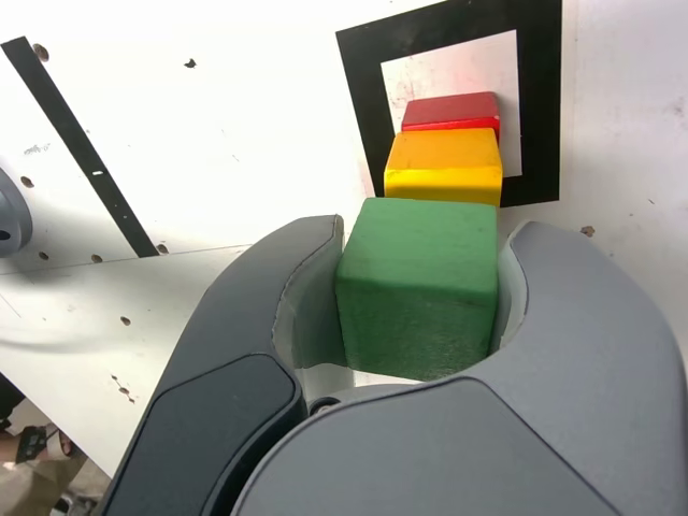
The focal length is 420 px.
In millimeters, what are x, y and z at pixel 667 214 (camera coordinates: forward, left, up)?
(216, -170, 23)

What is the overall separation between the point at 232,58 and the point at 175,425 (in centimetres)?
19.9

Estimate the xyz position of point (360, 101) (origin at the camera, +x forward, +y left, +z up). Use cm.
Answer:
(21.5, -1.0, 8.1)

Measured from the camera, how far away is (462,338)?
0.106 metres

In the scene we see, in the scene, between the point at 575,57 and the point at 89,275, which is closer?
the point at 575,57

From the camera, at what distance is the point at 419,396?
0.061m

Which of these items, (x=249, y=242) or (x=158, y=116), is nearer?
(x=158, y=116)

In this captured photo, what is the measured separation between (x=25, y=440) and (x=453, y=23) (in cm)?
156.9

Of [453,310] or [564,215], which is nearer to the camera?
[453,310]

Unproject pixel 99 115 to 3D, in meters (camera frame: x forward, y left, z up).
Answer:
(0.250, 0.145, 0.086)

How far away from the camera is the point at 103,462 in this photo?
0.567 meters

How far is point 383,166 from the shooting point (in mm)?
233

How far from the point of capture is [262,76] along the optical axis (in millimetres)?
217

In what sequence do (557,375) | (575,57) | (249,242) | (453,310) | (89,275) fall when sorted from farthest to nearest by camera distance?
(89,275) > (249,242) > (575,57) > (453,310) > (557,375)

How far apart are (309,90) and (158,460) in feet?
0.639

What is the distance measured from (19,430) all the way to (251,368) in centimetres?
166.2

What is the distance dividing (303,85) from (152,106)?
9.3 centimetres

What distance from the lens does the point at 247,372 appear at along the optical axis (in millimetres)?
73

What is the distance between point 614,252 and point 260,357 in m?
0.232

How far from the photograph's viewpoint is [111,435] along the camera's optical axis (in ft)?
1.681

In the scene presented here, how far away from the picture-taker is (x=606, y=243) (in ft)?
0.762

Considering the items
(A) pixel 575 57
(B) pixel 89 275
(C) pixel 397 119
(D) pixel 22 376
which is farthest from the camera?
(D) pixel 22 376

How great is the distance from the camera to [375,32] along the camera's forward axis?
0.640ft
